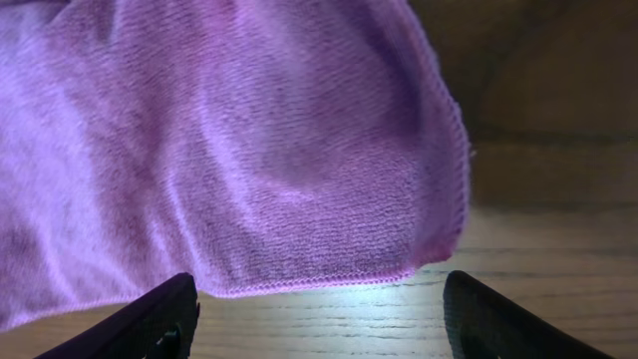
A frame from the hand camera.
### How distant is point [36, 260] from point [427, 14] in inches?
Roughly 10.0 inches.

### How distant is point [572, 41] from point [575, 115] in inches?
Roughly 0.9 inches.

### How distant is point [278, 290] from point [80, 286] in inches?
Roughly 5.2 inches.

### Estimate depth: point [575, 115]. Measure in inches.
Close to 4.0 inches.

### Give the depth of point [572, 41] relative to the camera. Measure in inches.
About 3.8 inches from the camera.

